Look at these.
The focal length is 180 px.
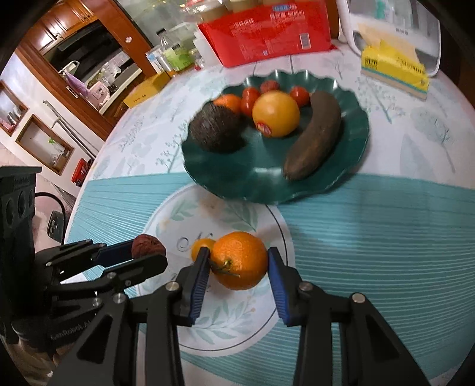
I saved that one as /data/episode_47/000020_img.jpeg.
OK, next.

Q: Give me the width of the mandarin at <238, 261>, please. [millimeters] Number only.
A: 36
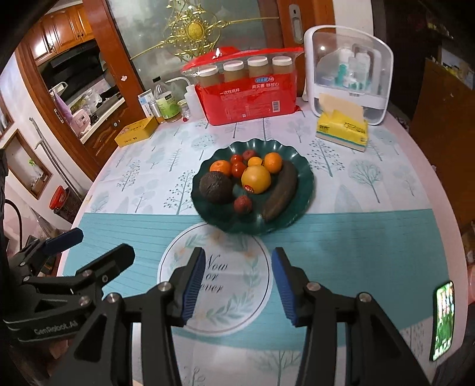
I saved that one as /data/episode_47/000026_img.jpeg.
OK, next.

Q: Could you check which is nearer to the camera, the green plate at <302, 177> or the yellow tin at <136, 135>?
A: green plate
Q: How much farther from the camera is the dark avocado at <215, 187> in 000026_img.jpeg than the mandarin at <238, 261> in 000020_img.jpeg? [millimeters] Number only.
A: 207
